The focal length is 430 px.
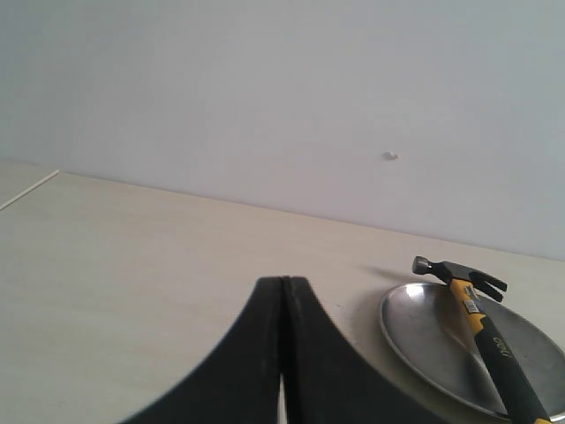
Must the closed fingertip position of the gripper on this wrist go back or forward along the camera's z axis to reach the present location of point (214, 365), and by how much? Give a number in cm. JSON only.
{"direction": "back", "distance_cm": 4.5}

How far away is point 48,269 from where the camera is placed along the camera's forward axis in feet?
1.548

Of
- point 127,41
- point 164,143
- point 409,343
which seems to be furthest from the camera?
point 164,143

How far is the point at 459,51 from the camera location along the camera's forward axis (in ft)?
1.927

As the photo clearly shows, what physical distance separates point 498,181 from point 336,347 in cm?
66.5

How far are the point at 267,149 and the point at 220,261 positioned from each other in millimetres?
206

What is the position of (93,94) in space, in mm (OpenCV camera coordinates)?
(-279, -145, 651)

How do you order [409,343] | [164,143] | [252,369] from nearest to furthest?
[252,369] < [409,343] < [164,143]

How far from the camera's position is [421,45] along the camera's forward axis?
23.12 inches

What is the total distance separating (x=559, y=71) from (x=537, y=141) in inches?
3.89

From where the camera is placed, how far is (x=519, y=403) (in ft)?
1.171

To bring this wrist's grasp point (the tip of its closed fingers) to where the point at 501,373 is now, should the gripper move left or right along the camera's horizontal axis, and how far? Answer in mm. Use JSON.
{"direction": "right", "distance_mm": 194}

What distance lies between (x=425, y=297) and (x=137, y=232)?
0.372m

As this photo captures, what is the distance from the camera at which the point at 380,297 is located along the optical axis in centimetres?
52.8

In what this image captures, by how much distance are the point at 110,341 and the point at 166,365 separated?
0.058m

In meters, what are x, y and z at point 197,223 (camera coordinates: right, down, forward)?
(-0.120, 0.046, 0.624)

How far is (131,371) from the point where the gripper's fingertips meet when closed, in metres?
0.298

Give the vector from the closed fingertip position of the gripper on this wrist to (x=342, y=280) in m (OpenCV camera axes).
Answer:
(0.076, 0.079, 0.427)

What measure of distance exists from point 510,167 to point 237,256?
42.5 cm

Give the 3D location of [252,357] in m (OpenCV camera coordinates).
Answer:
(-0.005, 0.029, 0.077)

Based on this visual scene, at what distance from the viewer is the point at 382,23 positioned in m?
0.578

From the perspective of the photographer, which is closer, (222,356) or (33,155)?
(222,356)

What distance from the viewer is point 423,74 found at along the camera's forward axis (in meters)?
0.604

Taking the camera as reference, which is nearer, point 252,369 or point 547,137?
point 252,369

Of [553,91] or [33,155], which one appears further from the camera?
[33,155]

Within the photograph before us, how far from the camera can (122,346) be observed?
0.388 metres

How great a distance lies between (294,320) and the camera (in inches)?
3.61
